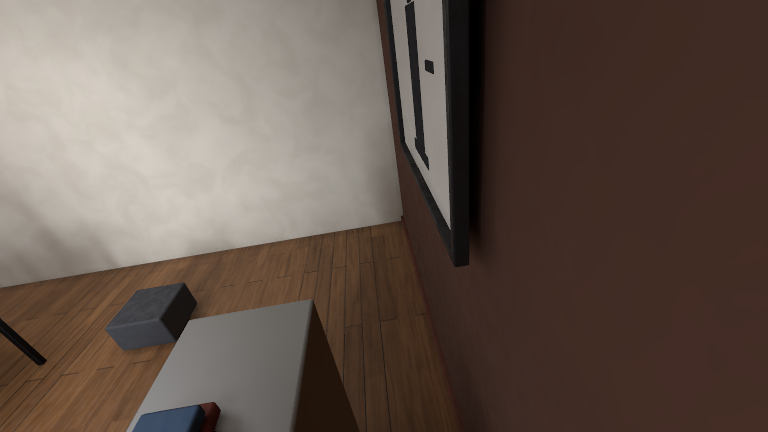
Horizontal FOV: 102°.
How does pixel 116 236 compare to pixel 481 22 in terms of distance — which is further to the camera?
pixel 116 236

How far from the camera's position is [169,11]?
2.49m

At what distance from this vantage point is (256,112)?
9.600 ft

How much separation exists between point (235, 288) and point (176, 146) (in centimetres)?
148.9

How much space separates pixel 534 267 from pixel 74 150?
4057mm

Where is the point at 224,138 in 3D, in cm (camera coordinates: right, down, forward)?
(-154.5, -75.0, 301.7)

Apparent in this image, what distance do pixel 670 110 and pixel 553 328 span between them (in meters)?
0.38

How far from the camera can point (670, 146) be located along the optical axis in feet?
0.86

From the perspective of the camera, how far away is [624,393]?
1.219 feet

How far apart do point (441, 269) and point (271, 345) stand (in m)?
0.85

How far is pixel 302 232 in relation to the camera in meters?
3.62

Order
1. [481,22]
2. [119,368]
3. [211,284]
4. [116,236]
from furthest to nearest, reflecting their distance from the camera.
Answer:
[116,236], [211,284], [119,368], [481,22]

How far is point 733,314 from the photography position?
236 millimetres

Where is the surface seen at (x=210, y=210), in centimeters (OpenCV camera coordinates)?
(-188.2, -6.0, 338.0)

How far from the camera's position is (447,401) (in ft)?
6.11

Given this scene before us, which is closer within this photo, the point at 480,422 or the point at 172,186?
the point at 480,422

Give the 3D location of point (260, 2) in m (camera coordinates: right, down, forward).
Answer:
(-0.996, -1.723, 2.514)

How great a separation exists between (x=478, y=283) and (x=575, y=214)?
21.87 inches

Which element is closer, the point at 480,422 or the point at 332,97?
the point at 480,422

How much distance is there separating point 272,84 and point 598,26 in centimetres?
295.9

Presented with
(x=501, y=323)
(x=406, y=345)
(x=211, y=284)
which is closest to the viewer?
(x=501, y=323)

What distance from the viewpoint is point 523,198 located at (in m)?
0.55

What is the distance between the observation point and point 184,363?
1048 mm
